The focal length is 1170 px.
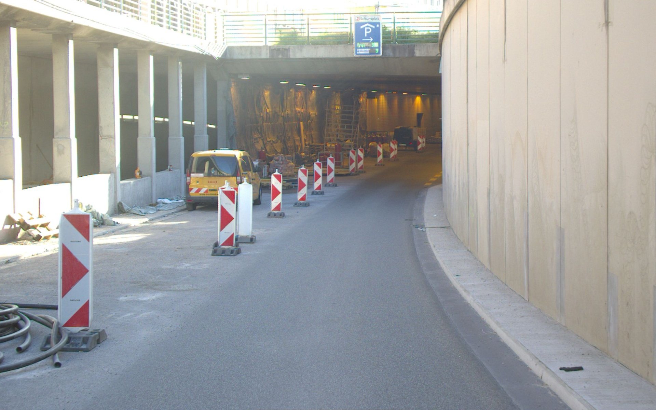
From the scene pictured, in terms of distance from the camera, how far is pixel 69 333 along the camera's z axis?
34.0ft

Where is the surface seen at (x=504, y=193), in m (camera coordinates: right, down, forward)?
(2.50, -0.11, 16.42)

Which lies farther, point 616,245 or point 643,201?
point 616,245

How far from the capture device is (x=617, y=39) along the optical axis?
9.10 meters

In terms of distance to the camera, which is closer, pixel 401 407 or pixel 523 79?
pixel 401 407

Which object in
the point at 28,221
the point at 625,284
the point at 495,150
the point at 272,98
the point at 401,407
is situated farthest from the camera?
the point at 272,98

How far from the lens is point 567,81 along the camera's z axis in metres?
11.3

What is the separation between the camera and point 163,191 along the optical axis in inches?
1402

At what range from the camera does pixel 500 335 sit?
1149 cm

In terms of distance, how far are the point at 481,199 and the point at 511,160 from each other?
5.24m

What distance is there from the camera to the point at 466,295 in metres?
15.1

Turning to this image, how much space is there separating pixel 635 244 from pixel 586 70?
224 centimetres

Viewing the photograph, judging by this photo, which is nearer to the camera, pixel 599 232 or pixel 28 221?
pixel 599 232

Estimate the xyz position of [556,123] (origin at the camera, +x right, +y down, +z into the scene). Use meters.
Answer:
(2.35, -0.78, 11.96)

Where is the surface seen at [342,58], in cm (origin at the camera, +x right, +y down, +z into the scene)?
(63, -550, 4549)

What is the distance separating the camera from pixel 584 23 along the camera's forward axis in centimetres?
1034

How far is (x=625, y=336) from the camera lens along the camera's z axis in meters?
8.96

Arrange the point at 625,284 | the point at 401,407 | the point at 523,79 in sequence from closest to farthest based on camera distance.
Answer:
the point at 401,407 → the point at 625,284 → the point at 523,79

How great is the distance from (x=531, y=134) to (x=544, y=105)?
2.93 ft

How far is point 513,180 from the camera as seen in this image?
1543cm

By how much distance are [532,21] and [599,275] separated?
14.6 feet

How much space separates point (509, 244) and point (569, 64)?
5075 millimetres

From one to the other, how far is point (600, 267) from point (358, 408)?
2.94m
